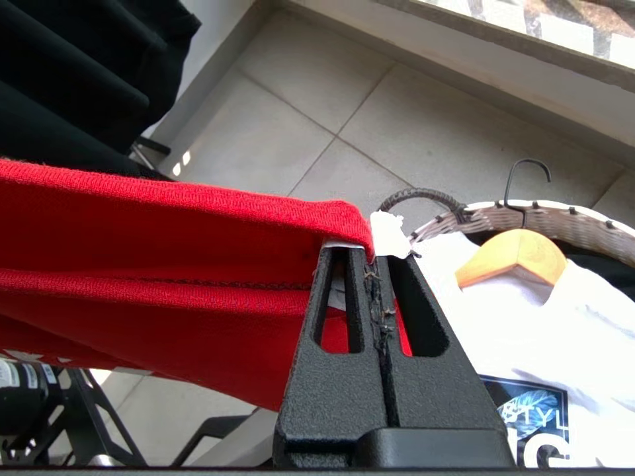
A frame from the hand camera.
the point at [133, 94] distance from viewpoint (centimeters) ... 58.9
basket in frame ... Yes
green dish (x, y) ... No green dish in this image
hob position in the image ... Not in frame
